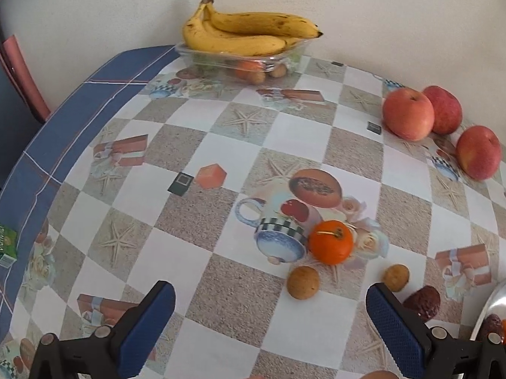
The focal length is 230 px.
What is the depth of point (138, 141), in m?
0.24
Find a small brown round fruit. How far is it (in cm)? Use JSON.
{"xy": [303, 280], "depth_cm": 16.3}
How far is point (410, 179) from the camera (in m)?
0.22
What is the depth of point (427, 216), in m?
0.20
